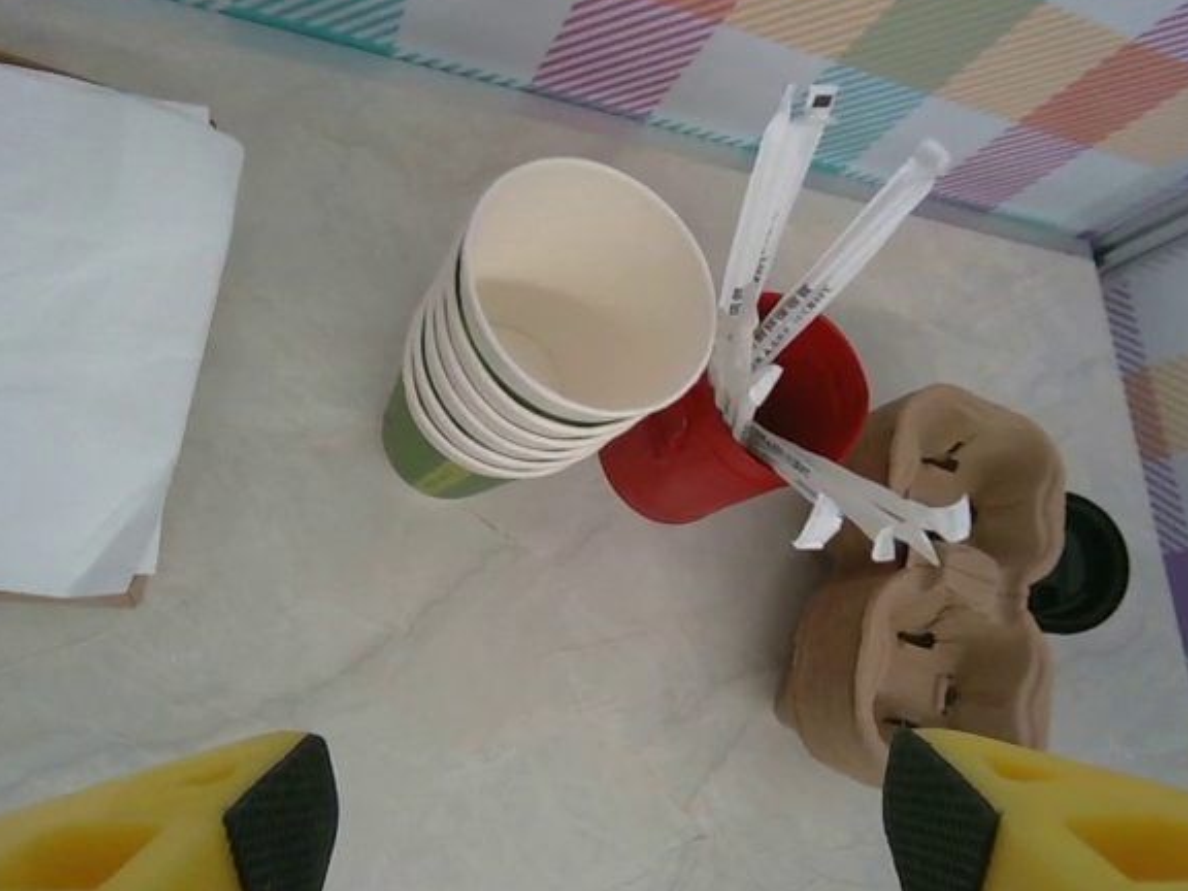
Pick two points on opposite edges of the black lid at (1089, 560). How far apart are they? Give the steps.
Physical size ≈ 8.1 cm
Endpoints: (1062, 633), (1106, 516)
Size in pixels = √((1106 − 1062)² + (633 − 516)²) = 125 px
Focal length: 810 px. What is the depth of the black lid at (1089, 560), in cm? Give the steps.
Distance = focal length × physical size / size in pixels = 810 × 8.1 / 125 = 52.5 cm
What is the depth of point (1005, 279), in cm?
67.5
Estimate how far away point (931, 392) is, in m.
0.440
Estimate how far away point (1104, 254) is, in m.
0.778
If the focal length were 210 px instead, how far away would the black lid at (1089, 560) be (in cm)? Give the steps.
Distance = focal length × physical size / size in pixels = 210 × 8.1 / 125 = 13.6 cm
